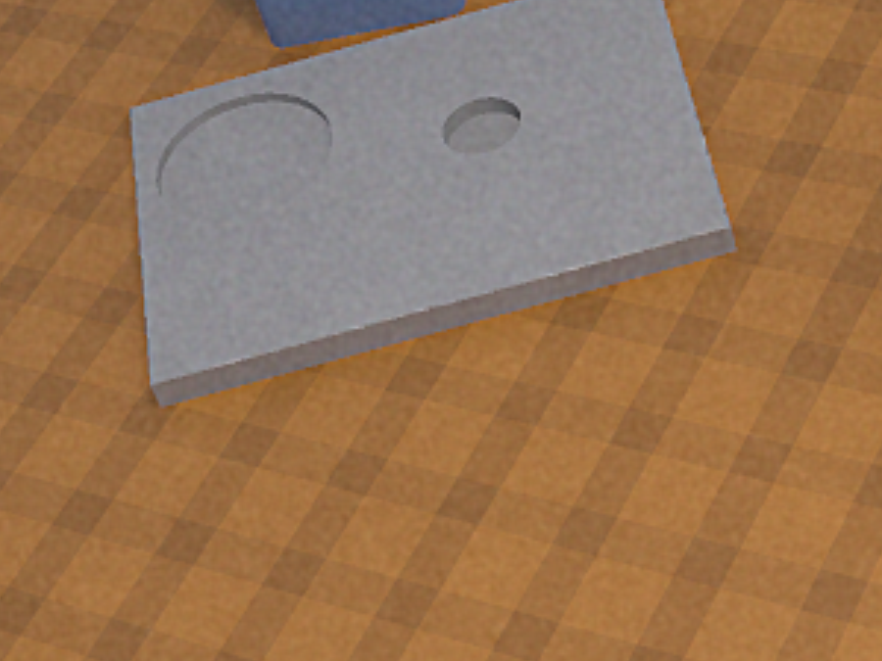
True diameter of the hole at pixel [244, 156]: 5.3 cm
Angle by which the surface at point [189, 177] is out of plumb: 90°
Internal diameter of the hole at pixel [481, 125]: 2.3 cm
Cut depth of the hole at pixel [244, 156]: 0.3 cm
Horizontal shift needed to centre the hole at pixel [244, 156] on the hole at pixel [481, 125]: 7.0 cm
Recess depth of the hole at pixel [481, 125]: 0.6 cm
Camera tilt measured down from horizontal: 45°
